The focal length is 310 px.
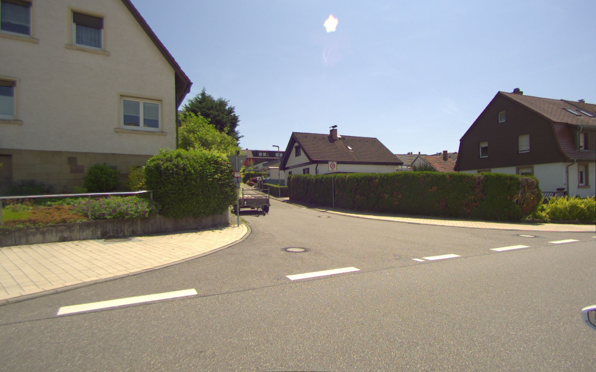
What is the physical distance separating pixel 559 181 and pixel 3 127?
31.4m

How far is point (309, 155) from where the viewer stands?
32.9 metres

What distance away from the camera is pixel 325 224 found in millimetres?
12378

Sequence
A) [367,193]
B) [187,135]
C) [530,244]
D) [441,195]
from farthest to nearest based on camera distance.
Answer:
[367,193] → [441,195] → [187,135] → [530,244]

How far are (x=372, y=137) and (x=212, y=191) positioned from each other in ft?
111

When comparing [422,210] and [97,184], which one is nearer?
[97,184]

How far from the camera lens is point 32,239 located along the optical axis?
285 inches

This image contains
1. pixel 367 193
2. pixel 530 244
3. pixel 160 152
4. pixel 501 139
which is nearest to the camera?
pixel 530 244

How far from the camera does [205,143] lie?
1453 cm

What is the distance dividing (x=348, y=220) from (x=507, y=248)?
6.81 m

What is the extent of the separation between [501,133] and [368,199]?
1633 centimetres

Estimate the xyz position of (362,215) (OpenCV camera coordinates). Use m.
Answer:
(3.30, 1.38, 16.26)

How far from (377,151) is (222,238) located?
32.2 metres

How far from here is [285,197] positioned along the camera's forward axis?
28654mm

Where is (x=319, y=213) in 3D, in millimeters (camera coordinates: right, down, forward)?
(1093, 1371, 17299)

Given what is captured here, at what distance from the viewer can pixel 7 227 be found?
6.92 meters

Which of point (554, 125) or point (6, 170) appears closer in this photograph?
point (6, 170)

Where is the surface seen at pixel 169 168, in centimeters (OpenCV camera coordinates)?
(-419, -60, 976)

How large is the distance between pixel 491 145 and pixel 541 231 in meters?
18.2

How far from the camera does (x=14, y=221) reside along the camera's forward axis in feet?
23.4

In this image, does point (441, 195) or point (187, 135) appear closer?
point (187, 135)

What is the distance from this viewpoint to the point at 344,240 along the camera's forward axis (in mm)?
8822

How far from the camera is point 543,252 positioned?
761 centimetres
